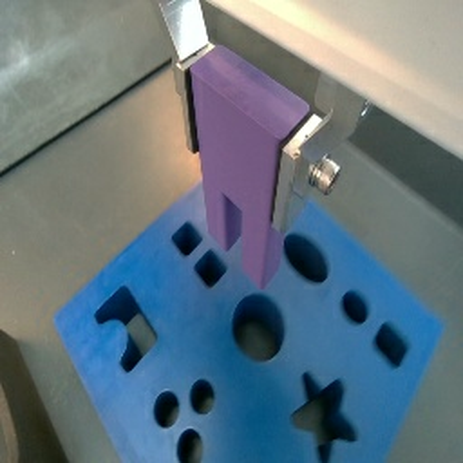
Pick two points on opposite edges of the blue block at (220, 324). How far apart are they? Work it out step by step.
Actual span ≈ 31.0 cm
Edges: (56, 324), (440, 324)
Apparent span = 440 - 56 = 384 px
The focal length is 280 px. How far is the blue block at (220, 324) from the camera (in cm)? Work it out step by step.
Distance from the camera = focal length · actual span / apparent span = 280 · 31.0 / 384 = 22.6 cm
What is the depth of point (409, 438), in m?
0.236
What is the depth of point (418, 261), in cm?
30.9
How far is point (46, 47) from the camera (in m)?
0.379
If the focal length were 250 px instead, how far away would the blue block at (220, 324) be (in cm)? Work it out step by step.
Distance from the camera = focal length · actual span / apparent span = 250 · 31.0 / 384 = 20.2 cm
